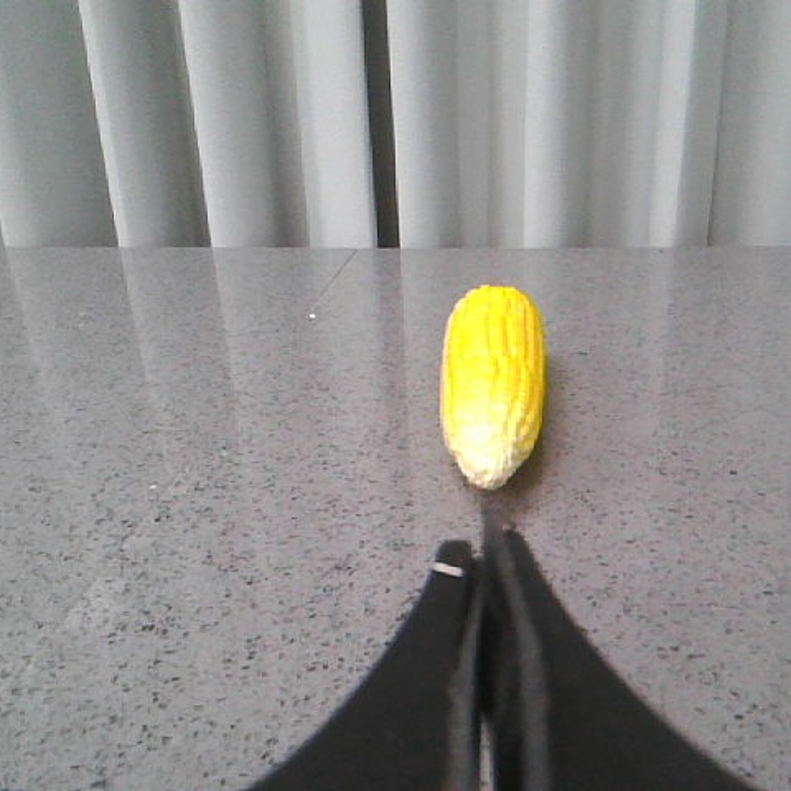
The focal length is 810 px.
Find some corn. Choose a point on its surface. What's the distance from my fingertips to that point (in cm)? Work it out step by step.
Where the fingertips would meet: pixel (491, 599), depth: about 11.7 cm
Corn: pixel (493, 374), depth: about 34.1 cm
Forward = object depth - fingertip depth = 34.1 - 11.7 = 22.4 cm
Right of the fingertips: about 0.7 cm
Down from the fingertips: about -3.3 cm
Straight-line distance = sqrt(forward^2 + right^2 + down^2) = sqrt(22.4^2 + 0.7^2 + (-3.3)^2) = 22.7 cm
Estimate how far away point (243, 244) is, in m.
0.763
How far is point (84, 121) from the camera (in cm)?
73.5
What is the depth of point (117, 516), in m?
0.321
